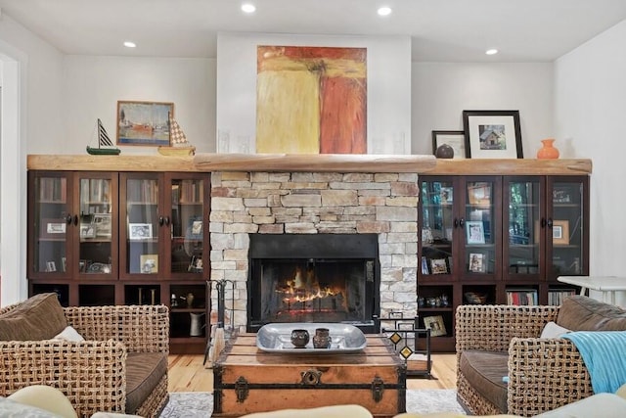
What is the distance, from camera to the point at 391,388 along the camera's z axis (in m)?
2.30

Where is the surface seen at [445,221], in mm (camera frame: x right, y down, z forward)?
(1205, 116, 4297)

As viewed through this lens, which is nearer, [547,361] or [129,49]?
[547,361]

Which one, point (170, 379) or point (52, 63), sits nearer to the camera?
point (170, 379)

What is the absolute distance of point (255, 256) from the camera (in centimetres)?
401

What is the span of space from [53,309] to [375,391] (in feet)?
5.82

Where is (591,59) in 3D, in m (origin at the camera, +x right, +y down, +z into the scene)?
(2.42, -1.30, 4.11)

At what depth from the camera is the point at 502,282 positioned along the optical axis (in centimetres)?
424

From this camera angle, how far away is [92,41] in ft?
13.8

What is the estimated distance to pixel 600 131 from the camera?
4.01m

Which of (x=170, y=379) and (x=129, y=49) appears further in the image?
(x=129, y=49)

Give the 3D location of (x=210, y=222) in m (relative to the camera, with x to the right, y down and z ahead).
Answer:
(-0.87, 0.12, 4.01)

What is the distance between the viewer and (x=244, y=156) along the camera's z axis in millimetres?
3797

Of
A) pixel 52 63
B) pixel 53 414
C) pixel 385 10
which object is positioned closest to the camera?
pixel 53 414

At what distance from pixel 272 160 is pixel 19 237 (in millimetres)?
2183

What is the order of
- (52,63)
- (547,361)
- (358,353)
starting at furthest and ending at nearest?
(52,63) → (358,353) → (547,361)

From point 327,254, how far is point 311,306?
52 centimetres

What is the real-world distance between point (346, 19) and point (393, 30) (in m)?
0.49

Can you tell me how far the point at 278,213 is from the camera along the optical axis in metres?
3.99

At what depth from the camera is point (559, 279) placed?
384 centimetres

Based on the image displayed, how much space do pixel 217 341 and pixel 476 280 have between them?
233 centimetres

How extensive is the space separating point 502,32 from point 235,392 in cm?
351

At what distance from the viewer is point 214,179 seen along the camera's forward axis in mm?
3990
